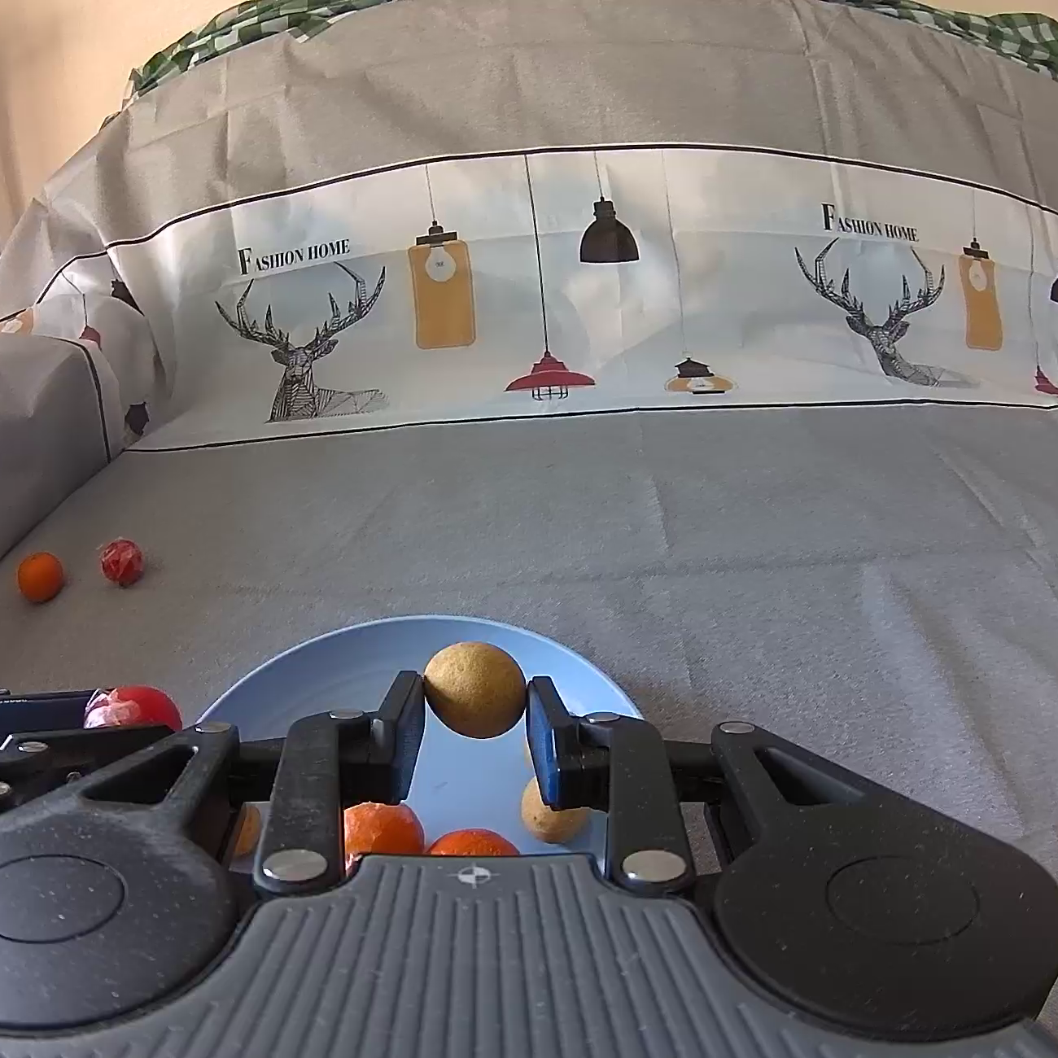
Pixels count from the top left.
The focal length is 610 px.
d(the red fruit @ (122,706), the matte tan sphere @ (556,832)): 15.0 cm
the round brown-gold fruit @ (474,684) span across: 2.2 cm
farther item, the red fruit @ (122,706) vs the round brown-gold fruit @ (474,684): The red fruit
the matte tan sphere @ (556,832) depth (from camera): 19.9 cm
